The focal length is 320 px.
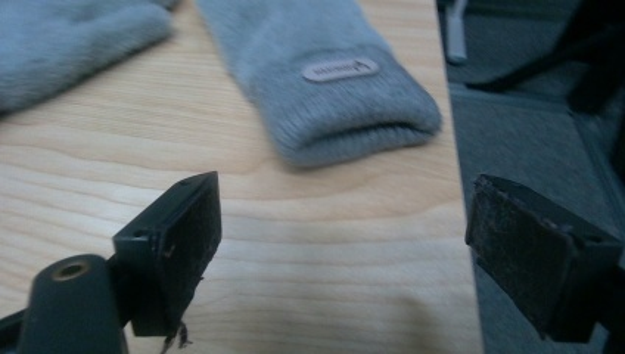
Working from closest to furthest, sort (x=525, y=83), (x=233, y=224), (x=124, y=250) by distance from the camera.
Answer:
(x=124, y=250) → (x=233, y=224) → (x=525, y=83)

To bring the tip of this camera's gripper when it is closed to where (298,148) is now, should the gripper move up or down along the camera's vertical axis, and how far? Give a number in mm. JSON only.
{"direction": "up", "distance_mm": 21}

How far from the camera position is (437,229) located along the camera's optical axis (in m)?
0.137

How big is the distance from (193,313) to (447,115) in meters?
0.164

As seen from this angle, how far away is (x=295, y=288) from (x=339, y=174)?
0.059 m

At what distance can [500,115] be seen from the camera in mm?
1199

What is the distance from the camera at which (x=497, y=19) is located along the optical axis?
1654 millimetres

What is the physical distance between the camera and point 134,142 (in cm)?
16.9

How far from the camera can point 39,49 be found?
185mm

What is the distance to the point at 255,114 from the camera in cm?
18.3

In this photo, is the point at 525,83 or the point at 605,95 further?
the point at 525,83

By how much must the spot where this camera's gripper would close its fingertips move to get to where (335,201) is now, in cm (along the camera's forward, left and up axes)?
(3.4, -0.2, -0.2)

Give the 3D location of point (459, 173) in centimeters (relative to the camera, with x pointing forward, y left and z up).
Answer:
(15.7, -7.3, 0.2)

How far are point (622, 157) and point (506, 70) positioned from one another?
21.13 inches

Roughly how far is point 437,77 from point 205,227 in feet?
0.598

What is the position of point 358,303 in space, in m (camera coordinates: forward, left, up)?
(0.117, -0.018, -0.046)

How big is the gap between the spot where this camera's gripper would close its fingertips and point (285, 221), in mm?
35

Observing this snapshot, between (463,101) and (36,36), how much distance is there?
4.335 ft

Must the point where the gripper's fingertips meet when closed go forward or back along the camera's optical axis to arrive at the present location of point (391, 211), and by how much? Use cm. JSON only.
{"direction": "forward", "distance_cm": 3.0}

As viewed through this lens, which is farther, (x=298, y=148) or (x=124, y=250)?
(x=298, y=148)

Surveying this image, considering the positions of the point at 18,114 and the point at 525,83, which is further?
the point at 525,83

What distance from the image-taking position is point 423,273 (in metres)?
0.124

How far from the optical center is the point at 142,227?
65 millimetres

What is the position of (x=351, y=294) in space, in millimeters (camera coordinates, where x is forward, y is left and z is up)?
(119, -15, -43)

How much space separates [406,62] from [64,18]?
223mm

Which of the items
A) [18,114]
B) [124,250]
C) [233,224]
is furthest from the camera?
[18,114]

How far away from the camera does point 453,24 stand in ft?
5.087
